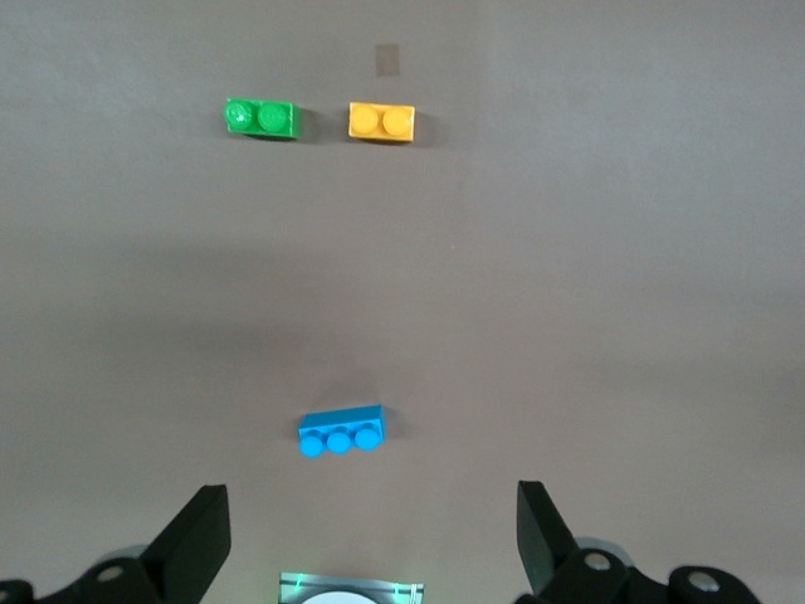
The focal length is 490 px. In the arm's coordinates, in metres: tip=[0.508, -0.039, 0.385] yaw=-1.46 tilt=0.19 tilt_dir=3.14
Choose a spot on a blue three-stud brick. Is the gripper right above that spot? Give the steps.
Blue three-stud brick: pixel (341, 432)
Going straight down, the gripper lands at: (403, 266)
Error right in the image ≈ -0.072 m
Error up in the image ≈ -0.176 m
Image right, in the arm's axes = (cos(yaw), sin(yaw)) = (cos(-1.46), sin(-1.46)) = (0.111, -0.994)
Image up, in the arm's axes = (-sin(yaw), cos(yaw)) = (0.994, 0.111)
Move = error right × image right + error up × image up = -0.072 × (0.111, -0.994) + (-0.176) × (0.994, 0.111) = (-0.183, 0.052) m
Goal = tip + move = (0.508, -0.039) + (-0.183, 0.052) = (0.325, 0.013) m
Distance to move = √((-0.183)² + 0.052²) = 0.190 m
Lined up (within 0.02 m)? 0.190 ≥ 0.02, so no
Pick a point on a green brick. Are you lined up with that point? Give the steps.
Green brick: pixel (259, 117)
Going straight down, the gripper lands at: (403, 266)
Error right in the image ≈ -0.129 m
Error up in the image ≈ 0.153 m
Image right, in the arm's axes = (cos(yaw), sin(yaw)) = (cos(-1.46), sin(-1.46)) = (0.111, -0.994)
Image up, in the arm's axes = (-sin(yaw), cos(yaw)) = (0.994, 0.111)
Move = error right × image right + error up × image up = -0.129 × (0.111, -0.994) + 0.153 × (0.994, 0.111) = (0.138, 0.145) m
Goal = tip + move = (0.508, -0.039) + (0.138, 0.145) = (0.646, 0.106) m
Distance to move = √(0.138² + 0.145²) = 0.200 m
Lined up (within 0.02 m)? 0.200 ≥ 0.02, so no
